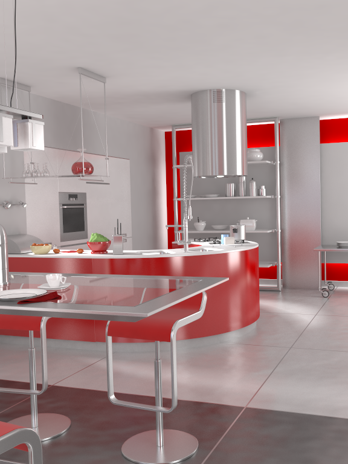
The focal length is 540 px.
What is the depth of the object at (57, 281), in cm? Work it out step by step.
Endpoints: (45, 278), (66, 278)
Real size ≈ 8.2 cm
Size in the image = 66 - 45 = 21 px
Depth = focal length · real size / size in the image = 540 · 8.2 / 21 = 210.9 cm
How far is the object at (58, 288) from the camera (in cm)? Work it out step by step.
Endpoints: (38, 286), (68, 286)
Real size ≈ 12.3 cm
Size in the image = 68 - 38 = 30 px
Depth = focal length · real size / size in the image = 540 · 12.3 / 30 = 221.4 cm
